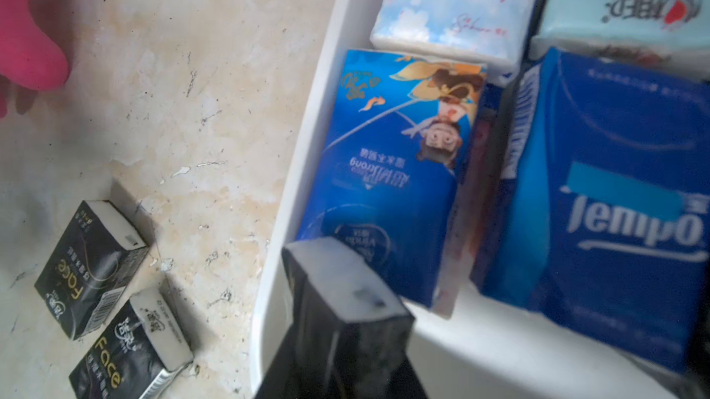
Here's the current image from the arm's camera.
Q1. If I crop a thin strip at a time from the right side, which of the blue packet at [618, 160] or the black packet at [98, 254] stays in the picture longer? Format: JSON
A1. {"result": "the black packet"}

Q2. Would the blue packet at [618, 160] survive a crop that discards the left half of the image? Format: JSON
A2. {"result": "yes"}

Q3. Suppose the image is mirrored top-to-bottom; is the black packet at [98, 254] then positioned higher in it than the blue packet at [618, 160]? Format: JSON
A3. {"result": "yes"}

Q4. Trimming the image from the top edge downward, which of the blue packet at [618, 160] or the black packet at [98, 254] stays visible longer? Format: JSON
A4. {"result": "the black packet"}

Q5. Would shifting the gripper to the left, as the camera sees it, shrink its sideways misalignment with the black packet at [98, 254]? Format: JSON
A5. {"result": "yes"}

